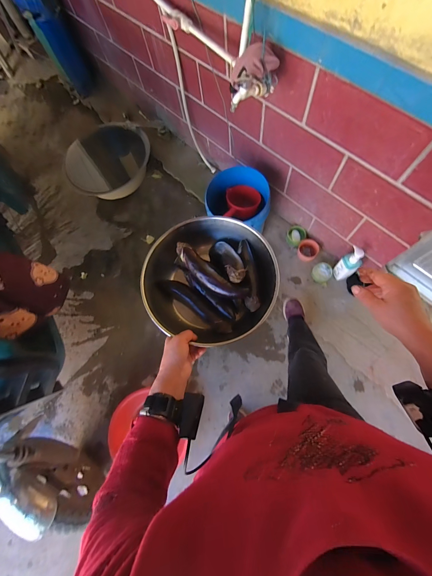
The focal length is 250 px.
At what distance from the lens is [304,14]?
72.1 cm

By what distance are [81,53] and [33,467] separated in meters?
2.525

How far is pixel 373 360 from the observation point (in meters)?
1.272

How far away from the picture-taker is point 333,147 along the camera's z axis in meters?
0.937

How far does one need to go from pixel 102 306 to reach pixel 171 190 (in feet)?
2.945

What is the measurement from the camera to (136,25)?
50.24 inches

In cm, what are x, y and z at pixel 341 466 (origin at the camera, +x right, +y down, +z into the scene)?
(11.0, 15.7, 22.1)

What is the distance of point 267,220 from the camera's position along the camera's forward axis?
5.085 ft

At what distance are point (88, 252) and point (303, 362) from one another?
4.914ft

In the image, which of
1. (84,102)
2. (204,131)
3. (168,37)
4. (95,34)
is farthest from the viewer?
(84,102)

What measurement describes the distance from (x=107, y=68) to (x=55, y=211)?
1.116 metres

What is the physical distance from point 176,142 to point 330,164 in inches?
50.42

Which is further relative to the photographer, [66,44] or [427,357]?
[66,44]

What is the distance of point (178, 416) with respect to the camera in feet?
1.389

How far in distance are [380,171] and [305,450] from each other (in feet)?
3.128

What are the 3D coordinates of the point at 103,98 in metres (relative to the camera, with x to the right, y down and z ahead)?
(-0.888, -1.492, 1.986)

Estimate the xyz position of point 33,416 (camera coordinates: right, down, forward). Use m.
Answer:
(-1.005, 0.706, 1.385)

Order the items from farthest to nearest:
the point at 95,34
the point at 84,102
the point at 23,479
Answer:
the point at 84,102 > the point at 95,34 > the point at 23,479

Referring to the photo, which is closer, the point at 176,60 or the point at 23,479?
the point at 23,479

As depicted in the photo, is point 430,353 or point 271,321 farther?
point 271,321

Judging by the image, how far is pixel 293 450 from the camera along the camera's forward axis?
25.7 centimetres

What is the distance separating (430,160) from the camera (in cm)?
73.1

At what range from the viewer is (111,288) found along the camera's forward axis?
5.249 ft
